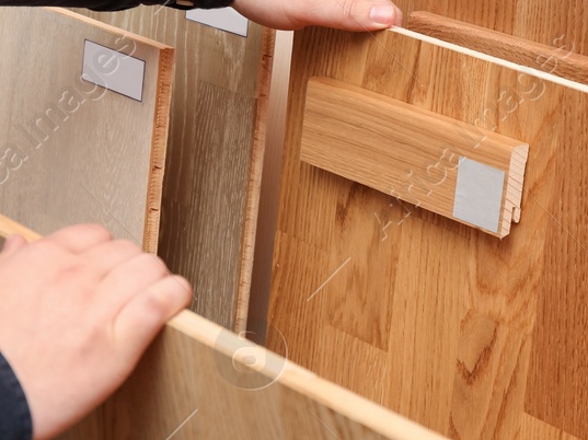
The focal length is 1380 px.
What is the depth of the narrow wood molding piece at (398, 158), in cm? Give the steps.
Endpoints: (302, 110), (522, 194)
Physical size ≈ 17.8 cm
Apparent size = √((522 − 302)² + (194 − 110)²) = 235 px
Distance = focal length × physical size ÷ apparent size = 1380 × 17.8 ÷ 235 = 104.5 cm
